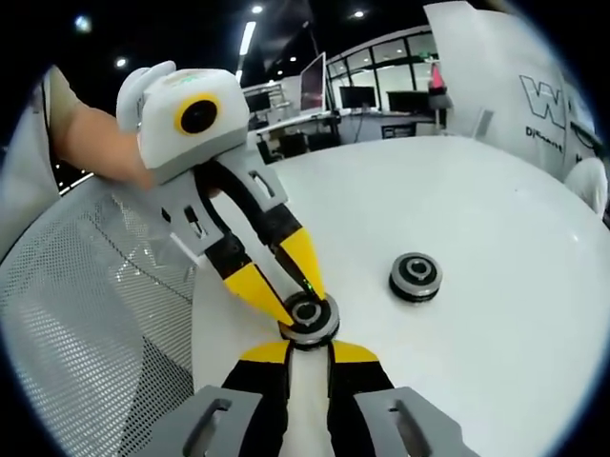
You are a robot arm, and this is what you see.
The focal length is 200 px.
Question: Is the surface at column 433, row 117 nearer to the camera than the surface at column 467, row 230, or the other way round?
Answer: surface at column 467, row 230

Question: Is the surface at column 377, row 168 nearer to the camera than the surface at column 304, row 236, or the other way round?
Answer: surface at column 304, row 236

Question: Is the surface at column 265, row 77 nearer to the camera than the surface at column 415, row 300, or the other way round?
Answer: surface at column 415, row 300

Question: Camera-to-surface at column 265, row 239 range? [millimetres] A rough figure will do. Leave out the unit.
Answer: 132

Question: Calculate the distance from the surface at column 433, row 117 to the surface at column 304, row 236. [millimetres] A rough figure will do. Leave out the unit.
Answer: 2561

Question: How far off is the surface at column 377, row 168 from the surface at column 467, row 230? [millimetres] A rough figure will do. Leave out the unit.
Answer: 242

